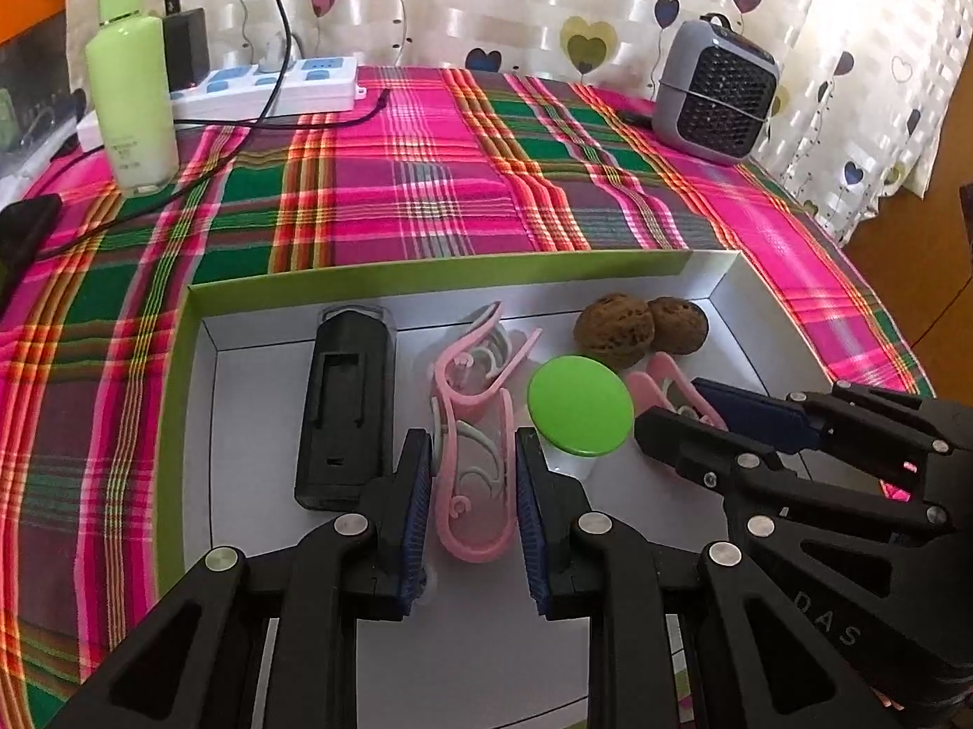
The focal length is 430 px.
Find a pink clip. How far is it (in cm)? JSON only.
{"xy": [453, 502], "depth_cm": 11.0}
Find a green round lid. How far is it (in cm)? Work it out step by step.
Position in the image: (580, 407)
Edges: (533, 374), (627, 437)
Size in the image = √((627 − 533)² + (437 − 374)²) = 113 px
Actual size ≈ 3.3 cm
Distance = focal length × actual size / size in the image = 430 × 3.3 / 113 = 12.6 cm
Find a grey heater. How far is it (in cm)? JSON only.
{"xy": [715, 93], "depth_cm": 28.7}
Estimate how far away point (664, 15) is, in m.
0.372
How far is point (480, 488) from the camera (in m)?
0.115
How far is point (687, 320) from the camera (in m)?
0.160
